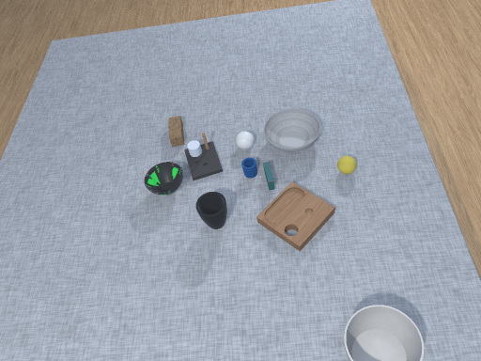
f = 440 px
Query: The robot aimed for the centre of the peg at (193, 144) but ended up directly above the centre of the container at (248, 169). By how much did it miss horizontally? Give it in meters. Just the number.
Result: 0.148
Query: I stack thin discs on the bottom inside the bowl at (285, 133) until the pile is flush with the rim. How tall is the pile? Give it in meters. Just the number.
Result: 0.038
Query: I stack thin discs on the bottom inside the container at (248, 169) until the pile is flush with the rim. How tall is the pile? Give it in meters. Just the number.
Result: 0.030
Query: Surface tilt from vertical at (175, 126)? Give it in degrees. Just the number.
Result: 89
